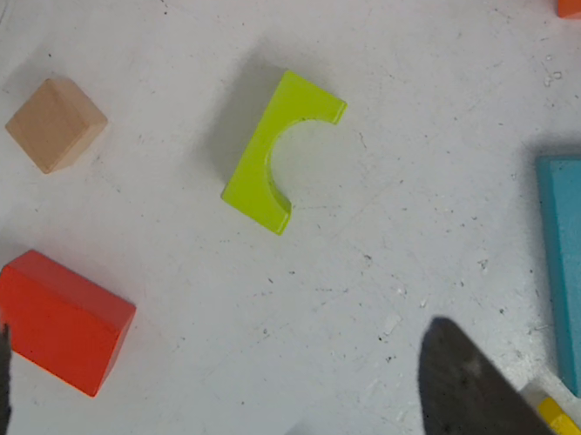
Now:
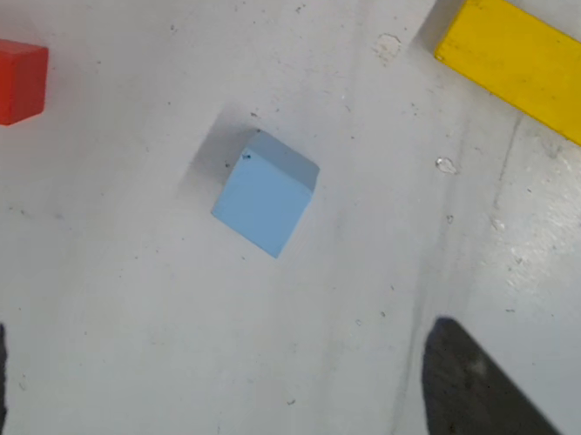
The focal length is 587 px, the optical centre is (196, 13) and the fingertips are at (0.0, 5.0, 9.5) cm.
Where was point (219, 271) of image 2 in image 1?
out of view
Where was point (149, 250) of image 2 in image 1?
out of view
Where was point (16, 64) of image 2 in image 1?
[109, 331]
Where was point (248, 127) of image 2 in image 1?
out of view
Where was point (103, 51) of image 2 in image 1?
[190, 330]
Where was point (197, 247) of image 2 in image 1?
out of view
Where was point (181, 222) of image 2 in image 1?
out of view
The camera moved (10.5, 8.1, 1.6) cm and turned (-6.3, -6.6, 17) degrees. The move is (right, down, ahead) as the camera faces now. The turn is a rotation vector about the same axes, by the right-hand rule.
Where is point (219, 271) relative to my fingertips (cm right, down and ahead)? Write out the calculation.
Match in image 1: out of view, so can't triangulate
Estimated depth ≈ 25.6 cm
Right of the camera ≈ 1.0 cm
Down from the camera ≈ 10.6 cm
Offset = (right, down, depth) - fingertips = (1.0, 10.6, 25.6) - (0.0, 5.0, 9.5) = (1.0, 5.6, 16.1) cm
Between the fingers? no
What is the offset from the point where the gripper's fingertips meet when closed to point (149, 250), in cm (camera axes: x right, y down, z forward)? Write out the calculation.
Match in image 1: out of view, so can't triangulate
Estimated depth ≈ 26.3 cm
Right of the camera ≈ -2.1 cm
Down from the camera ≈ 10.0 cm
Offset = (right, down, depth) - fingertips = (-2.1, 10.0, 26.3) - (0.0, 5.0, 9.5) = (-2.1, 5.0, 16.8) cm
Between the fingers? no
